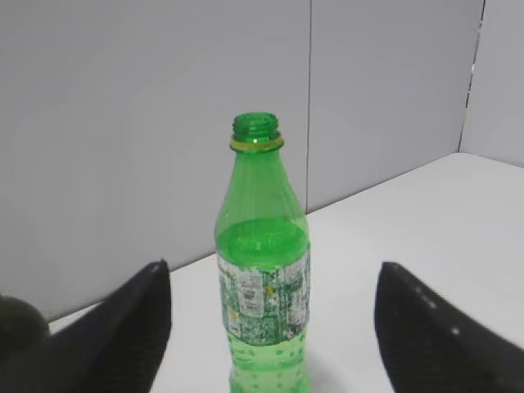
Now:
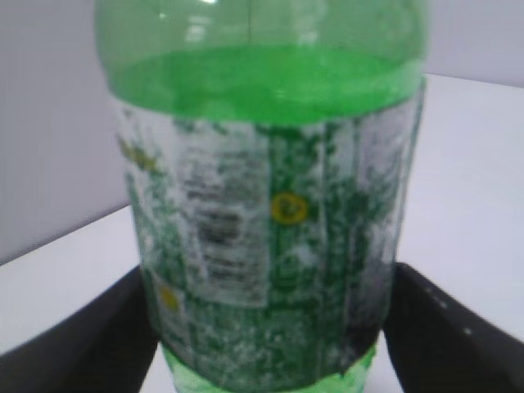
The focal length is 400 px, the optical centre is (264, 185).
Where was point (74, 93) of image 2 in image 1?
[195, 191]
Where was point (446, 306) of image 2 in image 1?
on the gripper
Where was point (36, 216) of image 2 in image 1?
[168, 259]
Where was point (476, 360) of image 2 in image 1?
on the gripper
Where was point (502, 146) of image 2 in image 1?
[501, 235]
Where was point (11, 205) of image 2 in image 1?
[156, 252]
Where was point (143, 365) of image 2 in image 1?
on the gripper
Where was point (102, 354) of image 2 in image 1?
on the gripper
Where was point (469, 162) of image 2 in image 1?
[464, 247]
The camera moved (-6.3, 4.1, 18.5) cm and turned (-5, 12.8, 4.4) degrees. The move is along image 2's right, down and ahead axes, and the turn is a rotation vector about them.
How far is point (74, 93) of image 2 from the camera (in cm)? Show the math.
Match in image 1: (195, 191)
Lens distortion: small
Corrected for the turn = (195, 191) rotated by (5, -12.8, -4.4) degrees = (97, 164)
Disparity in y = 164 − 93 = 71 px
Pixels from centre = 164 − 185 = -21 px
Depth = (focal length × move down − pixels from centre × move ahead) ÷ disparity = (400 × 4.1 − (-21) × 18.5) ÷ 71 = (1640 − (-388.5)) ÷ 71 = 2028.5 ÷ 71 = 28.6 cm
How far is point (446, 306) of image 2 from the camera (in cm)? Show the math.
Match in image 1: it moves with the camera, so can't triangulate
Estimated depth ≈ 9.1 cm
